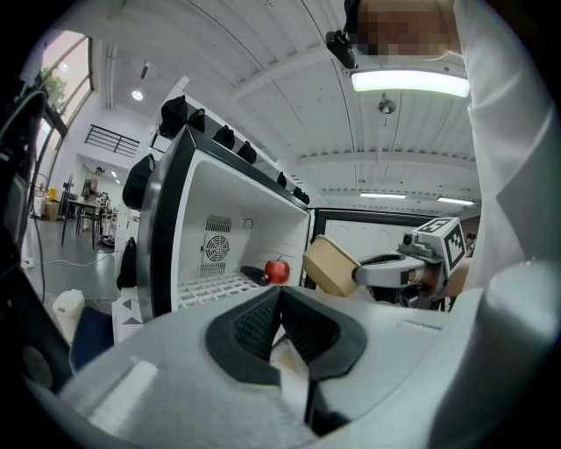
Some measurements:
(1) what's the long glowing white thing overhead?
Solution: a ceiling light
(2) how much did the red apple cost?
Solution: i can't tell the price of the apple from a photo.
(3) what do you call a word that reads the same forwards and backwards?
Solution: it's called a palindrome.
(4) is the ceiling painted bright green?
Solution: no, it's white
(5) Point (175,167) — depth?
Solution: Around 0.1 m.
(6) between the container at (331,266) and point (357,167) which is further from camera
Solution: I'd go with point (357,167).
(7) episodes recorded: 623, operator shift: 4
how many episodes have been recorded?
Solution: 623 episodes have been recorded.
